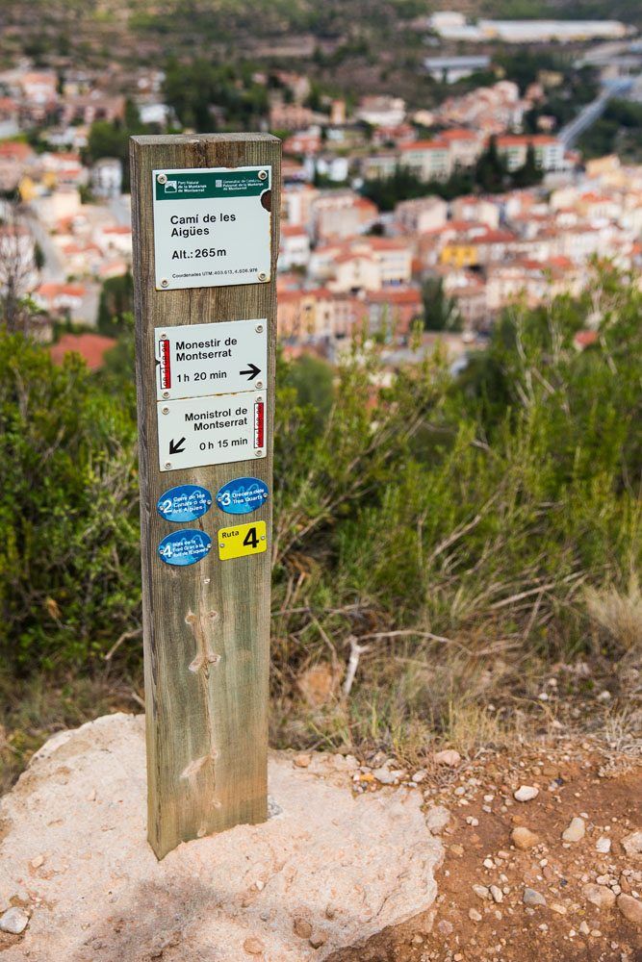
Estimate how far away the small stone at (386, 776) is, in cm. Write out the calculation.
Edge pixels: (372, 772), (402, 778)
Physical size ≈ 7.2 cm
Size in pixels = √((402 - 372)² + (778 - 772)²) = 31 px
Focal length ≈ 970 px
Distance = focal length · physical size / size in pixels = 970 · 7.2 / 31 = 225.3 cm
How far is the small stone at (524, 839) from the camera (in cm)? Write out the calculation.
Edge pixels: (510, 838), (538, 838)
Physical size ≈ 6.0 cm
Size in pixels = 538 - 510 = 28 px
Distance = focal length · physical size / size in pixels = 970 · 6.0 / 28 = 207.9 cm
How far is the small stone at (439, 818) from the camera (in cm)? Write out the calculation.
Edge pixels: (438, 805), (438, 835)
Physical size ≈ 6.5 cm
Size in pixels = 835 - 805 = 30 px
Distance = focal length · physical size / size in pixels = 970 · 6.5 / 30 = 210.2 cm
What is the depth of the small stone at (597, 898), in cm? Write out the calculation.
Edge pixels: (583, 896), (615, 896)
Physical size ≈ 6.4 cm
Size in pixels = 615 - 583 = 32 px
Distance = focal length · physical size / size in pixels = 970 · 6.4 / 32 = 194.0 cm
